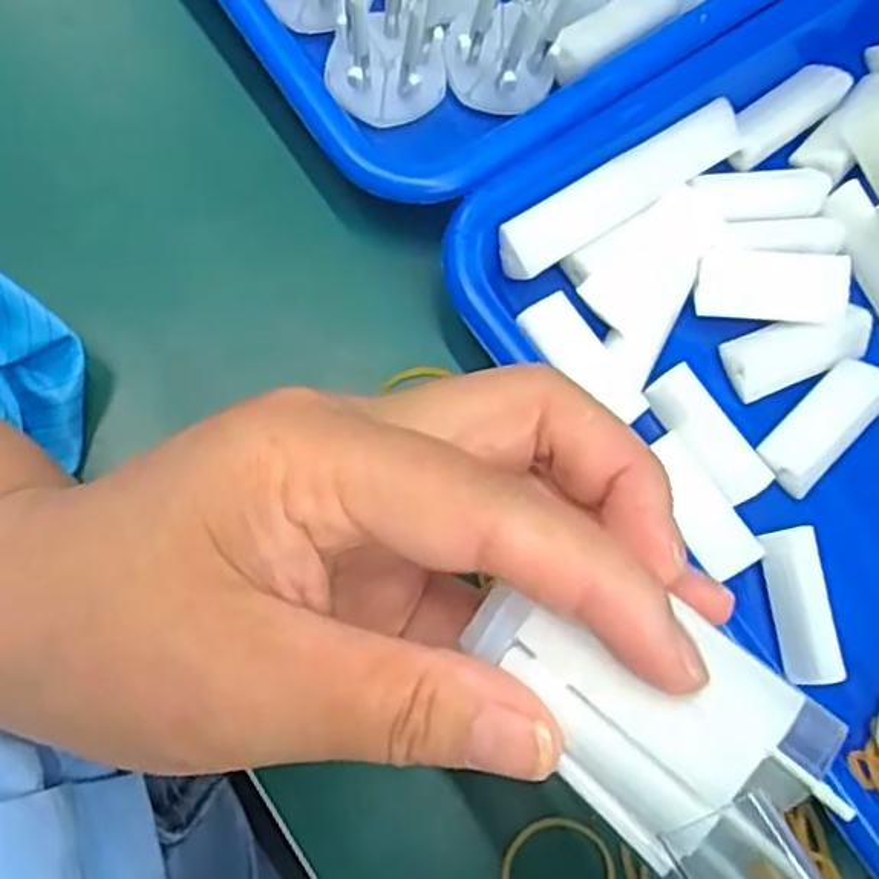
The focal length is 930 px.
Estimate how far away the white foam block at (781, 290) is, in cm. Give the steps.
Endpoints: (696, 283), (849, 291)
True span ≈ 4.9 cm
Span in pixels = √((849 − 696)² + (291 − 283)²) = 153 px
Depth = focal length × true span / span in pixels = 930 × 4.9 / 153 = 29.8 cm
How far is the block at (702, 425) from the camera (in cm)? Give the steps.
Endpoints: (660, 376), (754, 496)
True span ≈ 4.7 cm
Span in pixels = √((754 − 660)² + (496 − 376)²) = 152 px
Depth = focal length × true span / span in pixels = 930 × 4.7 / 152 = 28.8 cm
